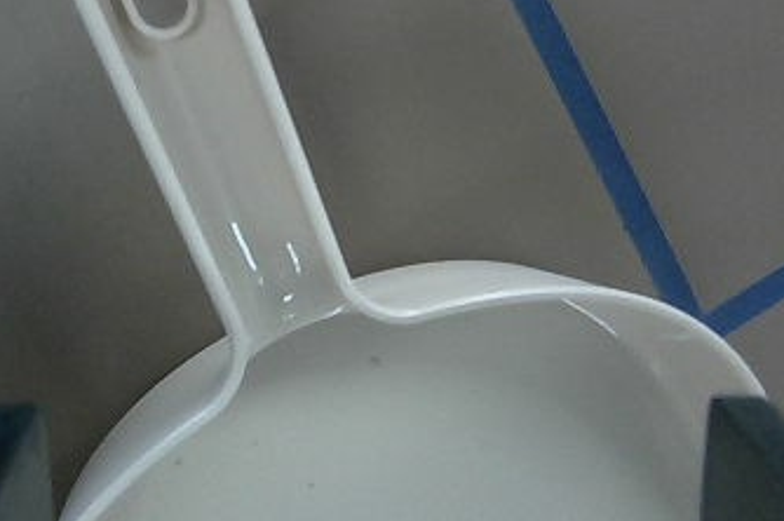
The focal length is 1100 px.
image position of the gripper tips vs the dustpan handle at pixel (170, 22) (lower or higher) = Lower.
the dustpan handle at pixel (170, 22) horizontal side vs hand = Left.
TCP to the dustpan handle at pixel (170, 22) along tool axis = 149 millimeters.
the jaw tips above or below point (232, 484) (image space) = Above.
